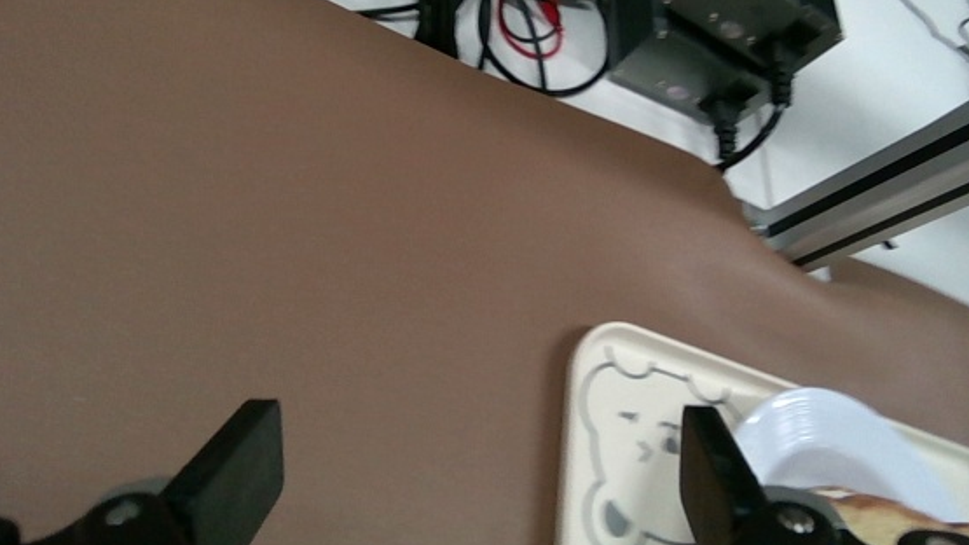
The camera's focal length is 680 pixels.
(1) How far does the TCP still need to travel forward to reach the level of the bread in centimeters? Leave out the unit.
Solution: 13.9
(2) How much higher or lower than the tool line is the bread, as seen by the wrist camera in centimeters?
Solution: down: 10.5
(3) If I wanted my jaws lined up with the plate at pixel (809,439), how far would I slide sideways in centimeters?
Solution: right: 16.8
(4) From where this photo was taken, how far away is the plate at pixel (809,439) in centimeters? Leave out the unit.
Solution: 37.5
(5) How far should the hand move laterally to line up with the bread in centimeters?
Solution: right: 17.2
